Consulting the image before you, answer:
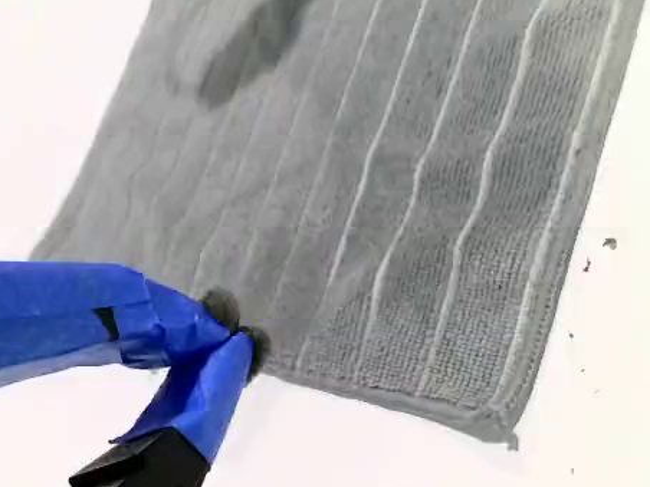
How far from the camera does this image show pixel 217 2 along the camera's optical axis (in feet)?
1.126

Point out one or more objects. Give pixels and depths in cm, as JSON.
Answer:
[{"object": "grey striped towel", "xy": [430, 187], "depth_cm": 21.5}]

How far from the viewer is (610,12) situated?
0.203m

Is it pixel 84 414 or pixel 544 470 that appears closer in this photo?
pixel 544 470

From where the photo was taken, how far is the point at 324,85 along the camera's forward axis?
0.872 feet

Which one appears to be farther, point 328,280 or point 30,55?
point 30,55

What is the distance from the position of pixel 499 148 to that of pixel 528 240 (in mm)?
33

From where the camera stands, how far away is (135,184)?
32.5 cm

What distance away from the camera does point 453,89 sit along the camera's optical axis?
0.738 feet

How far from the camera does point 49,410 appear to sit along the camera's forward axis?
0.980 ft

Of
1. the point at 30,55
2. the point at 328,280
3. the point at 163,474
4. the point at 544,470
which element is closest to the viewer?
the point at 163,474

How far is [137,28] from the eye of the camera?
15.47 inches

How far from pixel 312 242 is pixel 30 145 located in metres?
0.277

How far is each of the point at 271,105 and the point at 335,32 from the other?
0.040 metres

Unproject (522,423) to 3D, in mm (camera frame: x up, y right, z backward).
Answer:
(-47, 52, -173)

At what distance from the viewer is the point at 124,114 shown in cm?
36.1

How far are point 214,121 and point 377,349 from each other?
151 millimetres

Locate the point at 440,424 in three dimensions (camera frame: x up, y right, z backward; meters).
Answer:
(-0.052, 0.033, -0.186)
